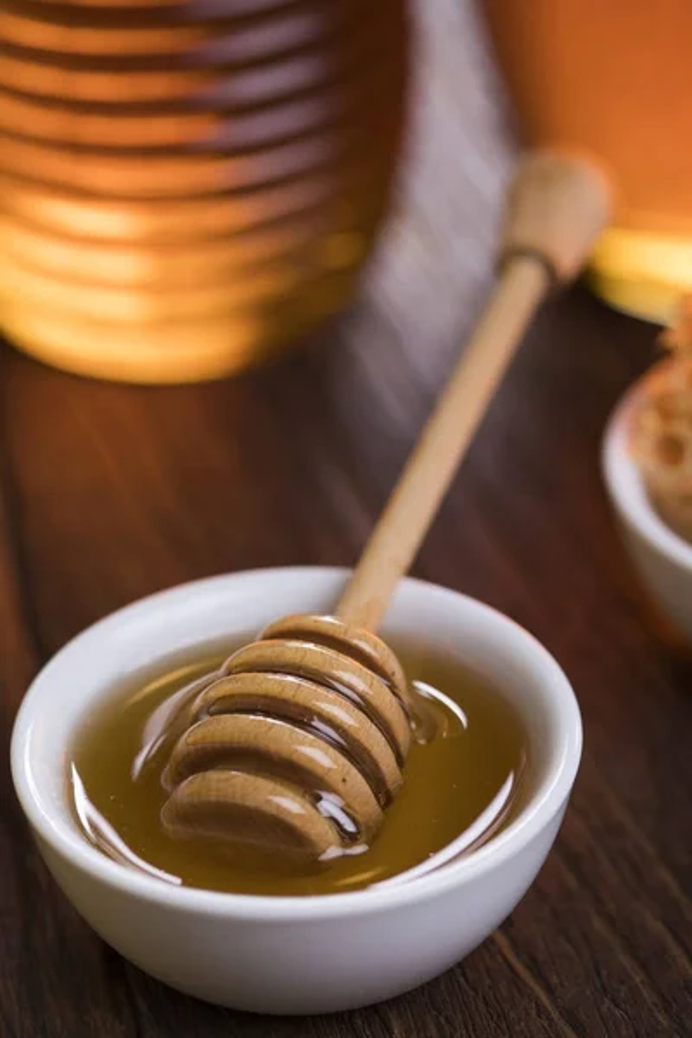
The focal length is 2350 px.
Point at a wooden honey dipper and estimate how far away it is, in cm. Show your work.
Location: (334, 672)
Opposite edges: (241, 843), (583, 163)
Apparent span = sqrt((583 - 241)^2 + (843 - 163)^2) = 761 px
Real span ≈ 11.5 cm
Depth = focal length * real span / apparent span = 2350 * 11.5 / 761 = 35.5 cm
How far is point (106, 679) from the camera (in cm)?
38.3
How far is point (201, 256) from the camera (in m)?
0.476
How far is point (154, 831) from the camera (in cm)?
35.6
